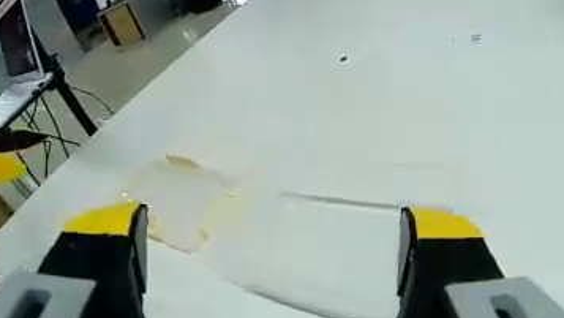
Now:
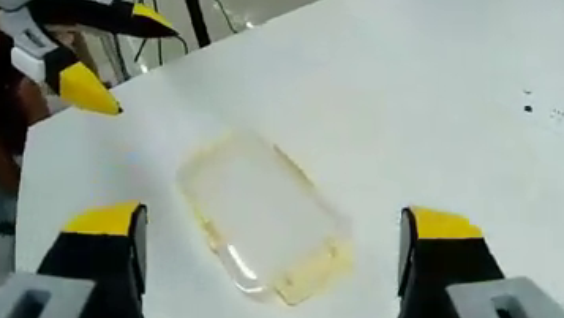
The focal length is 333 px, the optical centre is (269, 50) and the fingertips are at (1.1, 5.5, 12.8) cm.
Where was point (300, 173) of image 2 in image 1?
[194, 163]
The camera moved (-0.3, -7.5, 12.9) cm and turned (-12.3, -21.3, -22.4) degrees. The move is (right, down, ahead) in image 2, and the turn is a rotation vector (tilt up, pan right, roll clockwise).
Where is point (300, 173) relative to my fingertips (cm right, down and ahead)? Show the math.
Same point in image 1: (194, 163)
Lens distortion: small
Corrected for the turn = (194, 163) rotated by (12.3, 21.3, 22.4) degrees = (296, 76)
Parallax in y = 76 - 173 = -97 px
Pixels from centre = 76 - 50 = 26 px
Depth = (focal length × move down - pixels from centre × move ahead) / parallax = (333 × (-7.5) - 26 × 12.9) / (-97) = (-2497.5 - 335.4) / (-97) = -2832.9 / (-97) = 29.2 cm
Right of the camera ≈ 2.9 cm
Down from the camera ≈ 11.3 cm
From the fingertips = (right, down, depth) - fingertips = (2.9, 11.3, 29.2) - (1.1, 5.5, 12.8) = (1.8, 5.8, 16.4) cm
Between the fingers? no
